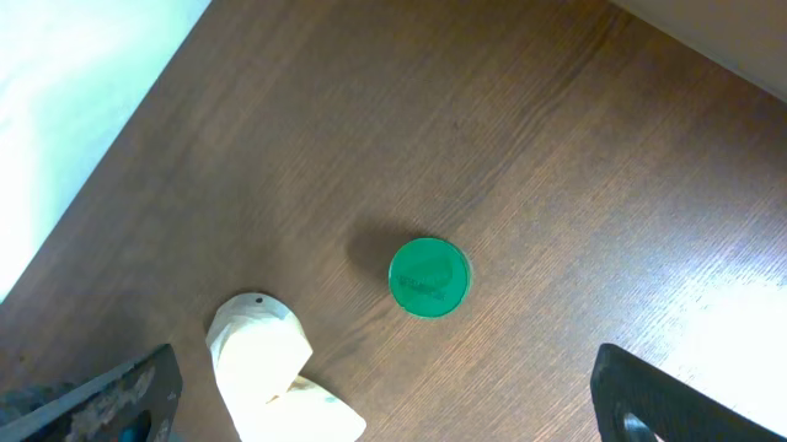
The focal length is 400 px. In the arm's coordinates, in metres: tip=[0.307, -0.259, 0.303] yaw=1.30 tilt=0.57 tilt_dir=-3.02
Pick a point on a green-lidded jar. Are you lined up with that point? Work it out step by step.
Green-lidded jar: pixel (431, 271)
Spot straight below the gripper: (461, 289)
Error right in the image ≈ -0.025 m
Error up in the image ≈ 0.014 m
Image right, in the arm's axes = (cos(yaw), sin(yaw)) = (cos(1.30), sin(1.30)) = (0.267, 0.964)
Image up, in the arm's axes = (-sin(yaw), cos(yaw)) = (-0.964, 0.267)
Move = error right × image right + error up × image up = -0.025 × (0.267, 0.964) + 0.014 × (-0.964, 0.267) = (-0.020, -0.020) m
Goal = tip + move = (0.307, -0.259) + (-0.020, -0.020) = (0.287, -0.279) m
Length of the move = √((-0.020)² + (-0.020)²) = 0.028 m
Lined up (within 0.02 m)? 0.028 ≥ 0.02, so no
